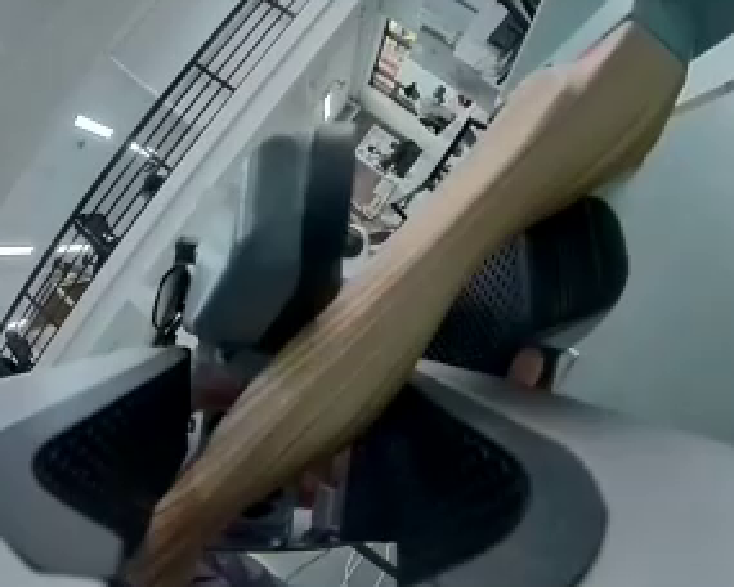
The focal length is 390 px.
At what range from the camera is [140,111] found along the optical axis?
436.0cm

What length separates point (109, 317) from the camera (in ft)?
13.99

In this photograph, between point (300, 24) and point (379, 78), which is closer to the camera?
point (300, 24)

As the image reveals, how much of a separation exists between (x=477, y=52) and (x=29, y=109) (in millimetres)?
6327

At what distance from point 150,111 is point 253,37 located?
1703 mm

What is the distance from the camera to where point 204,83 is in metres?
4.09

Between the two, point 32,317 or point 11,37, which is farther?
point 32,317

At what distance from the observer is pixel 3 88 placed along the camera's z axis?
3.50m

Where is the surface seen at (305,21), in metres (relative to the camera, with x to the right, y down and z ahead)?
(-0.655, -3.285, 3.928)

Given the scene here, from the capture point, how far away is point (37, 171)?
437.3 cm

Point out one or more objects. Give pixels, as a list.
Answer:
- handle [408, 312]

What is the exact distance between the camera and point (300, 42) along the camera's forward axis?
402.4 cm

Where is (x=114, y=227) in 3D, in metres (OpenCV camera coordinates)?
(-3.382, -0.722, 4.532)

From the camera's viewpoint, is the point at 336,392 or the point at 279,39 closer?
the point at 336,392

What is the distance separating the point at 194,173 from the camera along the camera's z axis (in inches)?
161.32

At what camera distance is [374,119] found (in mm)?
6449

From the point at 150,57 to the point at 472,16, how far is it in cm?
436.4

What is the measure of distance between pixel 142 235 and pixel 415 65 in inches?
189.78
